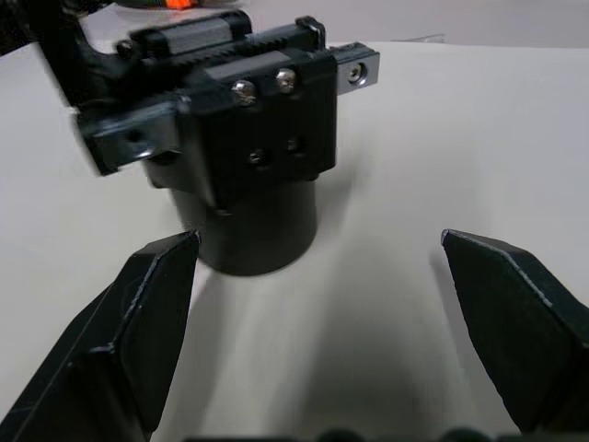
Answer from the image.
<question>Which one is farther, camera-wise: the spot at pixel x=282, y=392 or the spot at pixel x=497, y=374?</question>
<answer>spot at pixel x=282, y=392</answer>
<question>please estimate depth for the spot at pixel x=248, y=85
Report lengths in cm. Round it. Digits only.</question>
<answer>8</answer>
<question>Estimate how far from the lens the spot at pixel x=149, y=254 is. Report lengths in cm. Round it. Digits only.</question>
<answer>7</answer>
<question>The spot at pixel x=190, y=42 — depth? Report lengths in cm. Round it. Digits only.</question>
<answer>9</answer>
